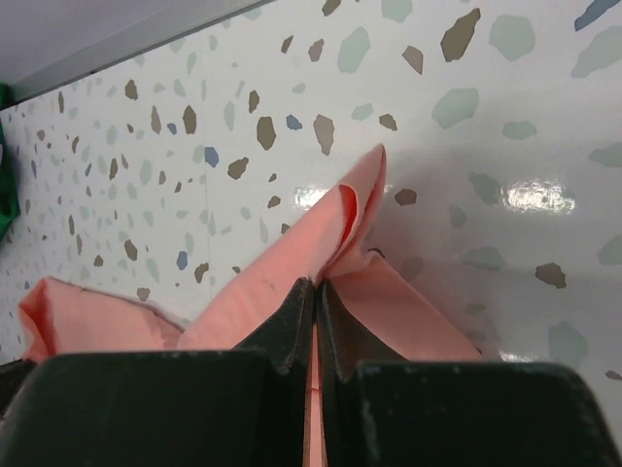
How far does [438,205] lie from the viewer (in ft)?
0.543

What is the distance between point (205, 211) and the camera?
25.7 cm

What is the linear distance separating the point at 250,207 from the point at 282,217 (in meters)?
0.026

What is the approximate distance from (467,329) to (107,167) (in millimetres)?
312

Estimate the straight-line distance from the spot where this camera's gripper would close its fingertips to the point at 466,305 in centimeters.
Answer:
6.7

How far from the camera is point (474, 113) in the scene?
0.153m

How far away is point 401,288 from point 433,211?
0.121ft

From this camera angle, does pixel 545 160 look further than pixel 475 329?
No

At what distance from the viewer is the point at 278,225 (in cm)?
22.0

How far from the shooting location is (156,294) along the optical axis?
303mm

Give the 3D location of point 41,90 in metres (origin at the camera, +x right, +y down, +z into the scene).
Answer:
(-0.290, -0.155, 0.395)

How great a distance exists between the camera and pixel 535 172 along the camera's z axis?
0.143 metres

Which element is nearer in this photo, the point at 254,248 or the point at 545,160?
the point at 545,160

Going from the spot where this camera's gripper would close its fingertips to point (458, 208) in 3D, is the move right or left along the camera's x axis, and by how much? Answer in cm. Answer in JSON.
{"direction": "right", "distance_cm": 6.0}

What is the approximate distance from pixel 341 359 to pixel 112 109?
32.4cm

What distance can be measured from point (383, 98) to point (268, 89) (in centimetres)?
7.2

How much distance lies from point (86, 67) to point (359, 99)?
28.3cm

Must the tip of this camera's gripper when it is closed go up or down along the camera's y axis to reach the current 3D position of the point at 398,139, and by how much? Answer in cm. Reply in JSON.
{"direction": "up", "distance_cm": 6.3}

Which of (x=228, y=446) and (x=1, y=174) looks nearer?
(x=228, y=446)

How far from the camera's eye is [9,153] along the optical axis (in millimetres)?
460

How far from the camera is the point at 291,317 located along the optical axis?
100 millimetres

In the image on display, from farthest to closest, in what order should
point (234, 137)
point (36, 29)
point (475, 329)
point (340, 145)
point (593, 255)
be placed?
point (36, 29) → point (234, 137) → point (340, 145) → point (475, 329) → point (593, 255)

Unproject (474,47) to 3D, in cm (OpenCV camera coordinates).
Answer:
(6.2, -7.6, 15.0)

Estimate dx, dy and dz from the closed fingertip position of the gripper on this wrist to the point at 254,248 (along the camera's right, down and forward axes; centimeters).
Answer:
(-3.8, -1.2, 8.4)

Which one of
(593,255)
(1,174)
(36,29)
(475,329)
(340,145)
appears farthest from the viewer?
(1,174)

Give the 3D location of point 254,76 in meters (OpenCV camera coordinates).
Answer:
(-0.037, -0.094, 0.219)

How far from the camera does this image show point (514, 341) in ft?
0.504
